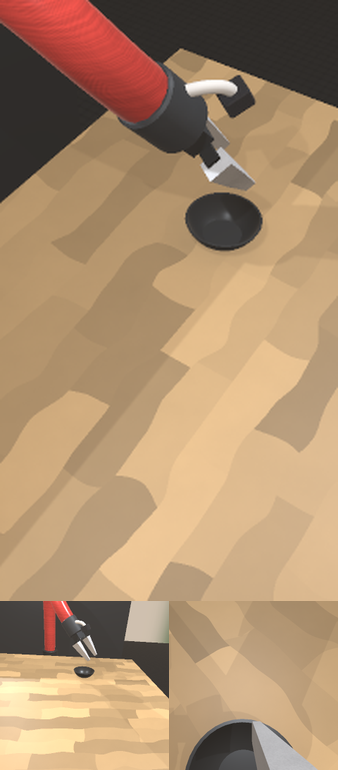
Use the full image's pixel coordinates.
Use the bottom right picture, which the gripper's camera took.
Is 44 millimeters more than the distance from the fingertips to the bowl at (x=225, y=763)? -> No.
